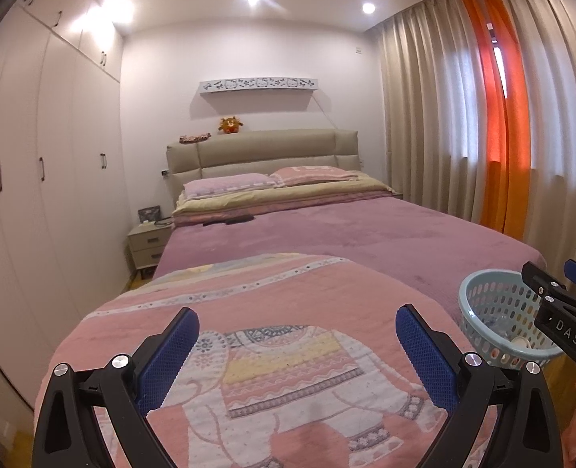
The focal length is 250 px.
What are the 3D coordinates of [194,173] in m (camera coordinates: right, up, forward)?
(-0.848, 0.548, 2.067)

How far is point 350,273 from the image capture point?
405mm

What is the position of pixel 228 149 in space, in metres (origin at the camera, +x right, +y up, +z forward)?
(-0.548, 0.767, 2.114)

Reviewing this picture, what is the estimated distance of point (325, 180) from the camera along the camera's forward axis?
75.28 inches

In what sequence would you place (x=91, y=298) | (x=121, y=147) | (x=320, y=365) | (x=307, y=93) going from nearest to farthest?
(x=320, y=365)
(x=91, y=298)
(x=121, y=147)
(x=307, y=93)

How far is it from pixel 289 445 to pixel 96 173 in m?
2.04

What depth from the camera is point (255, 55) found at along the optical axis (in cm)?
204.2

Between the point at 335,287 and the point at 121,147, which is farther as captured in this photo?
the point at 121,147

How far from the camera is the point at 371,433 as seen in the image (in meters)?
0.15

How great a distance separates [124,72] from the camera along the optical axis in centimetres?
170.3

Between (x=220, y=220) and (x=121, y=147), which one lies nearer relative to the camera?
(x=220, y=220)

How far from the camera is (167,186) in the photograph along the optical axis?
220.6 centimetres

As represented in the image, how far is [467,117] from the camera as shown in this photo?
146.3 centimetres

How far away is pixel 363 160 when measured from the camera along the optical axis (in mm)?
2703

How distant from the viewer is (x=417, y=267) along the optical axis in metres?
0.80

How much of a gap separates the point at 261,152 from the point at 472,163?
6.188ft

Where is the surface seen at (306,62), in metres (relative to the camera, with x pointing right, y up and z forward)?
(0.180, 1.872, 2.205)

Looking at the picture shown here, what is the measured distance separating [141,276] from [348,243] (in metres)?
1.94

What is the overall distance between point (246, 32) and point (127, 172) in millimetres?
1900

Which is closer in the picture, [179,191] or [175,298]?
[175,298]

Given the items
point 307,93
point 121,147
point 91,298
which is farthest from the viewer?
point 307,93

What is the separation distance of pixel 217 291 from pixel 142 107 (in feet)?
7.99

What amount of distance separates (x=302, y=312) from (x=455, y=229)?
3.951 ft
